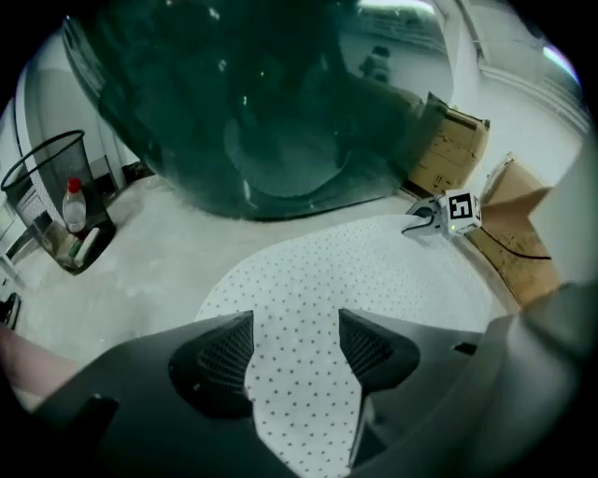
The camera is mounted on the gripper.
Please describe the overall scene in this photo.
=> A wide-angle view shows two dark gripper jaws above a white surface with a pattern of small dark marks. A large, glossy dark green object fills the upper part of the view. Cardboard boxes, a small device bearing a black-and-white marker and a dark mesh basket are visible around it.
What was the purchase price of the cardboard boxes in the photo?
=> The photo does not show what the cardboard boxes cost.
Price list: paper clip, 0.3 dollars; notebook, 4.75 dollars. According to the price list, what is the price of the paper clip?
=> 0.3 dollars.
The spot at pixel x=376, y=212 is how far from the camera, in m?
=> about 0.405 m
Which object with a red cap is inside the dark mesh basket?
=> A clear bottle.
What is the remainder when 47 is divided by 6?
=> The remainder is 5.
